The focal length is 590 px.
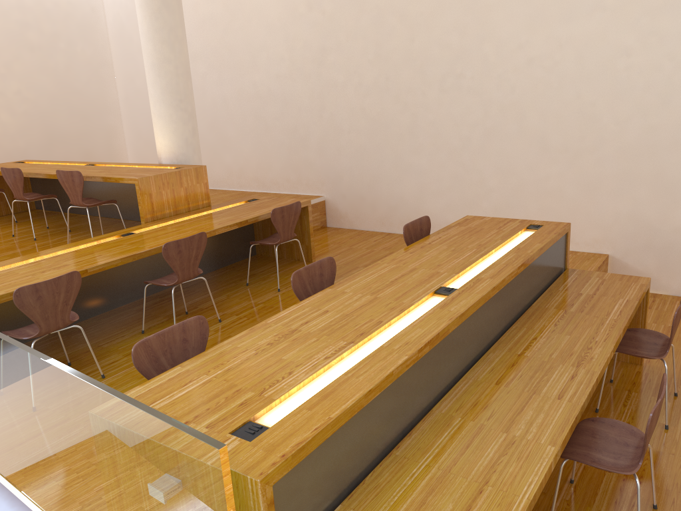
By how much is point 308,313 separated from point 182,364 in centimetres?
66

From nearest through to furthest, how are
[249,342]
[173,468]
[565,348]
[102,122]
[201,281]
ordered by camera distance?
[173,468] < [249,342] < [565,348] < [201,281] < [102,122]

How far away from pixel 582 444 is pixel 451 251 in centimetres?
138

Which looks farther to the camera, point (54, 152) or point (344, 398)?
point (54, 152)

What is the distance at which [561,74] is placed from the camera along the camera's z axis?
5163 millimetres

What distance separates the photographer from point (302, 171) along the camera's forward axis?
709 cm

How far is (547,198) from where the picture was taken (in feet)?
18.1

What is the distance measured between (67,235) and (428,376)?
4576mm

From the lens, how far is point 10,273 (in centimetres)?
370

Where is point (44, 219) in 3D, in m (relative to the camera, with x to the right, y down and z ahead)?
(-3.33, -0.40, 6.64)

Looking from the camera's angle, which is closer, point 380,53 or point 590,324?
point 590,324

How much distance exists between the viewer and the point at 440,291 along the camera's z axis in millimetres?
2926

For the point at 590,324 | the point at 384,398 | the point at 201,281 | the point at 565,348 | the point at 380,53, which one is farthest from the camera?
the point at 380,53

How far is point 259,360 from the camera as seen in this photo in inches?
89.8

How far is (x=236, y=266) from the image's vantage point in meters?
5.70

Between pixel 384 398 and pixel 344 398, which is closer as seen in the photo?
pixel 344 398

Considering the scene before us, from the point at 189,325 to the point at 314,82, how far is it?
15.5 ft

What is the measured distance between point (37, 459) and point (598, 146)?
15.7ft

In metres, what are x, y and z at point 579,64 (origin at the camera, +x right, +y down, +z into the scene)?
(2.05, -1.64, 5.06)

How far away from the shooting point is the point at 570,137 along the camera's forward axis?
5.26 m

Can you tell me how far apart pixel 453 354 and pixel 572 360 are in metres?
0.62

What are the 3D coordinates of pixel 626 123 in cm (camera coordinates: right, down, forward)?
(241, -111, 498)

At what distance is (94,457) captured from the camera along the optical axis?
194 centimetres
